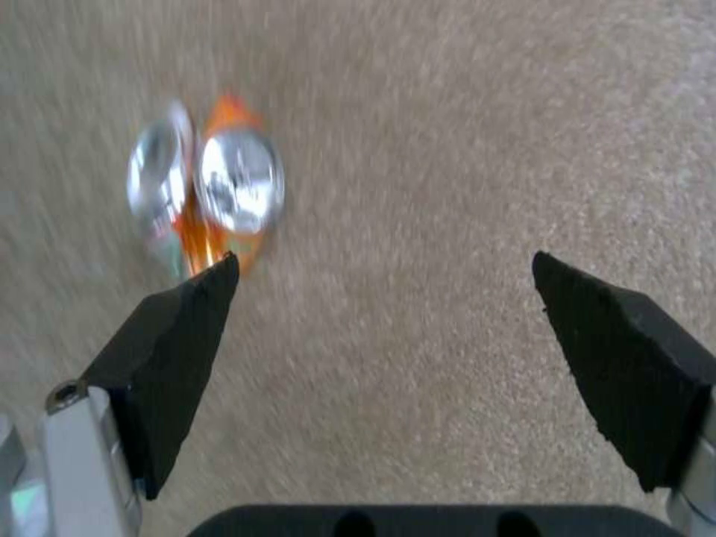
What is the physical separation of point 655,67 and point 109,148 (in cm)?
42.0

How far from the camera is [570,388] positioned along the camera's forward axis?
0.828 feet

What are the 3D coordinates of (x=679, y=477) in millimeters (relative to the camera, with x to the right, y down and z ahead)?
(67, 33, 75)

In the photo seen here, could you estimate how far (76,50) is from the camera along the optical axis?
0.278 metres

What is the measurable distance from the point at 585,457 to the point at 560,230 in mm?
121

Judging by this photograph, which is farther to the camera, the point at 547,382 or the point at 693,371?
the point at 547,382

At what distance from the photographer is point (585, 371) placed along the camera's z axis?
0.099 metres

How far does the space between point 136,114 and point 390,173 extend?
0.633 feet

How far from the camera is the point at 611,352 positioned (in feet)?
0.293

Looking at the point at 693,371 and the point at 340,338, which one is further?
the point at 340,338

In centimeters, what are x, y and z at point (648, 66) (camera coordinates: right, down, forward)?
(22.8, -12.0, 28.1)

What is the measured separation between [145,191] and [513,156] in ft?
0.849

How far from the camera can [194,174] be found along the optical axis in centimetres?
22.5

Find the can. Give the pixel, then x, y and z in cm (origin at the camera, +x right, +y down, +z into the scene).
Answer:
(217, 191), at (-8.8, -3.7, 22.5)

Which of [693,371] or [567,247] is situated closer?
[693,371]

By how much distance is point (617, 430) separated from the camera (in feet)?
0.290

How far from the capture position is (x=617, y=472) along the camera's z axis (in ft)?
0.804

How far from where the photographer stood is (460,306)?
0.862ft
